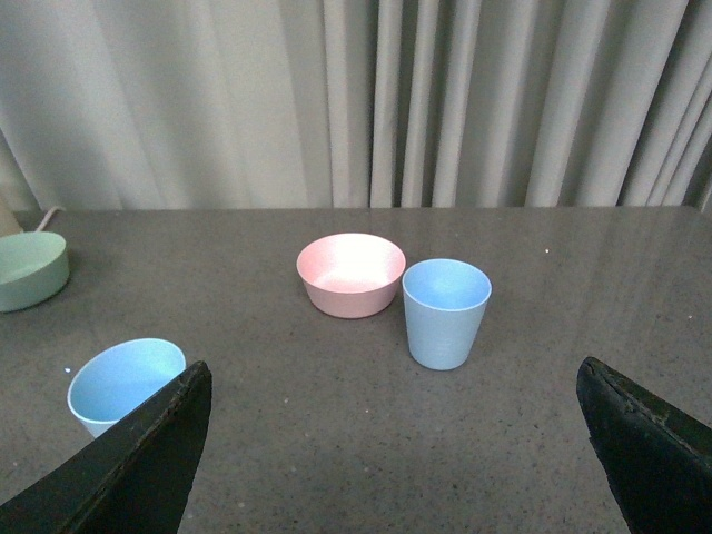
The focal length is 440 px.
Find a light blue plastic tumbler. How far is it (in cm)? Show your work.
Position in the image: (446, 292)
Edges: (447, 259), (447, 369)
Size in pixels = 369 - 259 = 110 px
Actual size ≈ 10.3 cm
Depth = focal length · actual size / size in pixels = 440 · 10.3 / 110 = 41.2 cm
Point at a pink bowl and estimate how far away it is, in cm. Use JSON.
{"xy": [349, 272], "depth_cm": 54.1}
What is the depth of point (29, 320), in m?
0.484
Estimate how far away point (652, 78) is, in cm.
56.7
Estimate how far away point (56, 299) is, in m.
0.517
